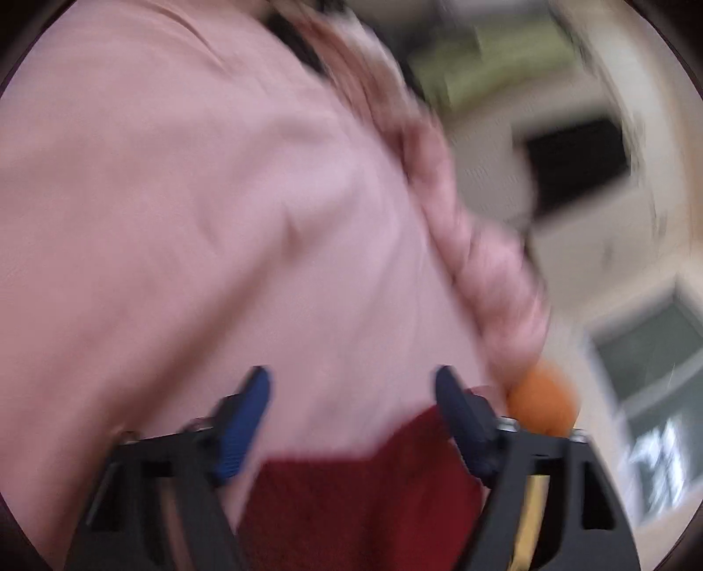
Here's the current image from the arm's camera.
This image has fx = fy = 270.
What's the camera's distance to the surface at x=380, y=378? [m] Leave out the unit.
0.208
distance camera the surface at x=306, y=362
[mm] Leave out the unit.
146
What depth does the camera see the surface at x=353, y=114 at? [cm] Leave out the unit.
51.8
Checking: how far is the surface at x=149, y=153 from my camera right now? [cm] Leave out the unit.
9.0
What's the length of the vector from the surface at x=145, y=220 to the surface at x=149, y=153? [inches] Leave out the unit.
1.6
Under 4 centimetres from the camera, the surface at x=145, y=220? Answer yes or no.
no
